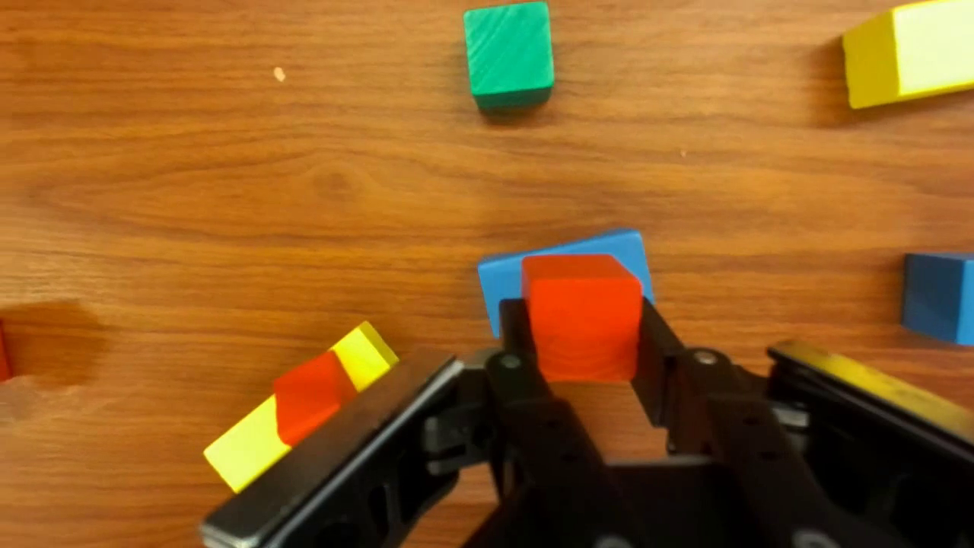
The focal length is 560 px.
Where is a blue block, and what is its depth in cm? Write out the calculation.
Location: (938, 284)
Edges: (938, 254), (938, 338)
Size in pixels = 338 - 254 = 84 px
Real size: about 2.9 cm
Depth = focal length * real size / size in pixels = 560 * 2.9 / 84 = 19.3 cm
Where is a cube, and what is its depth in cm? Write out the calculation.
Location: (508, 29)
Edges: (467, 59), (552, 51)
Size in pixels = sqrt((552 - 467)^2 + (59 - 51)^2) = 85 px
Real size: about 2.8 cm
Depth = focal length * real size / size in pixels = 560 * 2.8 / 85 = 18.4 cm
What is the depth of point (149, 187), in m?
0.234
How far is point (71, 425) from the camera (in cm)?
25.1
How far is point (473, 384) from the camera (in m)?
0.126
